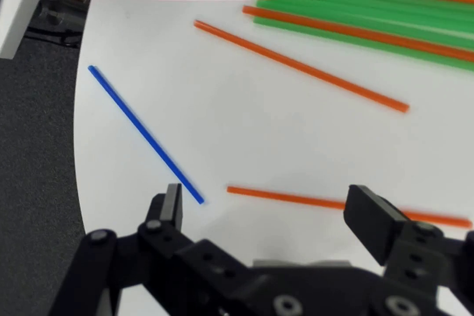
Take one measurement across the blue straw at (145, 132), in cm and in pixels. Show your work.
Real span ≈ 24.9 cm
Opposite edges: (90, 65), (202, 203)
Apparent span = sqrt((202 - 90)^2 + (203 - 65)^2) = 178 px
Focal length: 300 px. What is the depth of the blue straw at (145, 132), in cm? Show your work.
Depth = focal length * real span / apparent span = 300 * 24.9 / 178 = 42.0 cm
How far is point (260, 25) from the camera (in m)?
0.33
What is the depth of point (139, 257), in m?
0.11
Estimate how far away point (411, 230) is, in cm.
11.3
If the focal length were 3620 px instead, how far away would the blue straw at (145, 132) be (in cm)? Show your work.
Depth = focal length * real span / apparent span = 3620 * 24.9 / 178 = 506.4 cm
